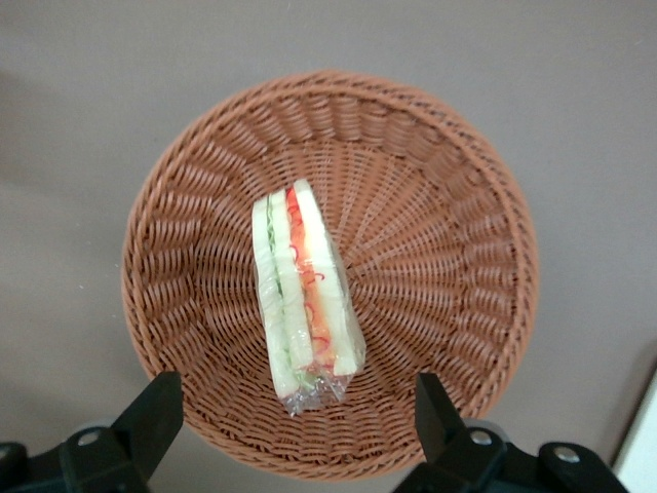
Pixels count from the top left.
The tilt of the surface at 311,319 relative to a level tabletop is 16°.
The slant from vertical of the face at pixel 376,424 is 35°.
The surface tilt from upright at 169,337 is 30°.
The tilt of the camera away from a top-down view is 6°.
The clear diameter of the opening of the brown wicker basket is 0.273 metres.
